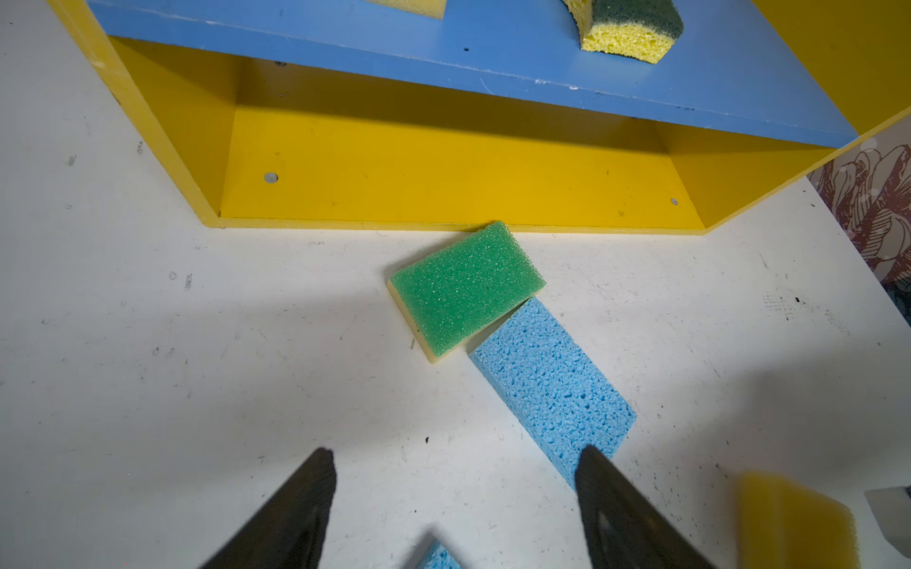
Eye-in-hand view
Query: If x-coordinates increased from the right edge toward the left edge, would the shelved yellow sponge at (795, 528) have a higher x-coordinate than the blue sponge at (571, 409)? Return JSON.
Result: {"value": "no"}
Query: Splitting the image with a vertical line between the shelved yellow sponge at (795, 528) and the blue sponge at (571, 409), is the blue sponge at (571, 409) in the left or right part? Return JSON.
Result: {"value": "left"}
